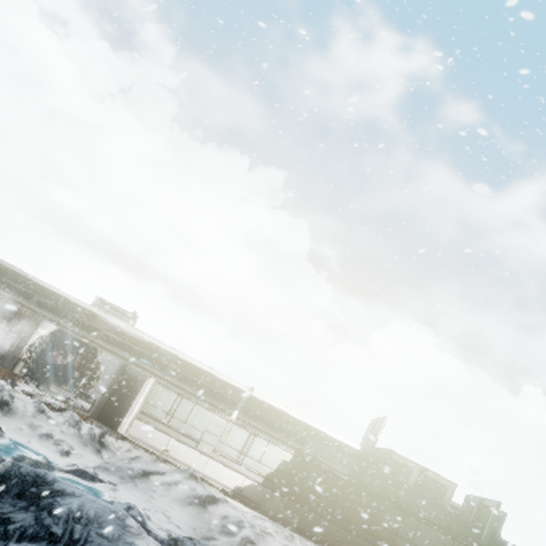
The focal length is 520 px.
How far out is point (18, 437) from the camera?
16437mm

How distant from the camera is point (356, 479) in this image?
2175cm

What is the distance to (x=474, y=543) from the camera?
2091 centimetres

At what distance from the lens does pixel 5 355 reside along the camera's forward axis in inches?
896

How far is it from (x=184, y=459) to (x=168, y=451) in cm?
77

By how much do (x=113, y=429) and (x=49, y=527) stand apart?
1624 centimetres

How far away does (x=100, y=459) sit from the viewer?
1809 cm

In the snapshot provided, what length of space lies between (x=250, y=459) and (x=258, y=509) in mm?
2055

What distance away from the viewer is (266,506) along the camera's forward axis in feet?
68.2

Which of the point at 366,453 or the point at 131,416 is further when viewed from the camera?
the point at 366,453

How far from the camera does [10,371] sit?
71.4 ft

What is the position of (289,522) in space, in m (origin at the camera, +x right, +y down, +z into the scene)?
(0.69, 10.62, 20.62)

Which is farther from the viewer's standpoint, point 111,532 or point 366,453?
point 366,453

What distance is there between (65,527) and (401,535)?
18.0m

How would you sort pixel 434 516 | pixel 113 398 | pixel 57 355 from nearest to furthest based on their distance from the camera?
pixel 434 516, pixel 113 398, pixel 57 355

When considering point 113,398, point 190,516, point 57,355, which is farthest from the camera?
point 57,355

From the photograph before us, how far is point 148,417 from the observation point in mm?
21868

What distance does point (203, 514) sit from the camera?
652 inches

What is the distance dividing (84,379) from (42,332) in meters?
7.47

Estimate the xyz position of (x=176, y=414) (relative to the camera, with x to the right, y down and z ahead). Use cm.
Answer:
(-418, 635, 2195)

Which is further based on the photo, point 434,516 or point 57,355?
point 57,355

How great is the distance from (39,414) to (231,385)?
31.1ft

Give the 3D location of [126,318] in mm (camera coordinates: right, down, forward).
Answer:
(-8253, 2840, 29169)
